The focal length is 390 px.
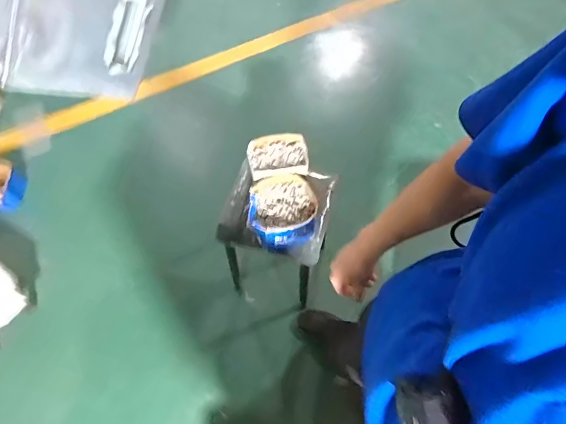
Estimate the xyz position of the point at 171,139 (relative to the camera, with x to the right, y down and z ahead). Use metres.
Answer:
(-0.506, -0.329, 1.749)

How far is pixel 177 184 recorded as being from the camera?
172.3 cm

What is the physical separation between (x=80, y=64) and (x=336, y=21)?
5.496 ft

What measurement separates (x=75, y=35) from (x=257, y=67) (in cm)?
117.0

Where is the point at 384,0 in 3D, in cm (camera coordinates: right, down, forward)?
(55.6, -115.6, 211.8)

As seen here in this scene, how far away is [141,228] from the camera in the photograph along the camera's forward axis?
162.8cm

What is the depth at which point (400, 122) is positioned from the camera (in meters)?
1.735

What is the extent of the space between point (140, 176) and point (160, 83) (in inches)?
17.86

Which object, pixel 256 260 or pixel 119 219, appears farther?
pixel 119 219

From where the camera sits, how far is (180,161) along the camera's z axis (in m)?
1.755

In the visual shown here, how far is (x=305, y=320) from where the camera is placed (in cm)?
124.5

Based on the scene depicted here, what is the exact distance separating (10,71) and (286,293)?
0.953m

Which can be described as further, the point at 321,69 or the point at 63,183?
the point at 321,69

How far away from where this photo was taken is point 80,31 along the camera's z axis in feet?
2.690

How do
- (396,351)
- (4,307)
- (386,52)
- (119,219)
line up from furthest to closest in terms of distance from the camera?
1. (386,52)
2. (119,219)
3. (4,307)
4. (396,351)

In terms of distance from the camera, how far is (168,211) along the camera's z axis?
168.3 cm

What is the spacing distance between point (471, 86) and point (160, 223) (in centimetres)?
145.3

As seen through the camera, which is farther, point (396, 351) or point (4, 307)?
point (4, 307)

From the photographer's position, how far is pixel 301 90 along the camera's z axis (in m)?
1.896

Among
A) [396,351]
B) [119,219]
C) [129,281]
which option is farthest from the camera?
[119,219]

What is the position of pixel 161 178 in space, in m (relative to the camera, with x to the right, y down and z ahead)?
(-0.539, -0.147, 1.716)

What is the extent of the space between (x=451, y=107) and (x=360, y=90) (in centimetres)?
43.1

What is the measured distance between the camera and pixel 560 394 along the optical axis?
18.9 centimetres
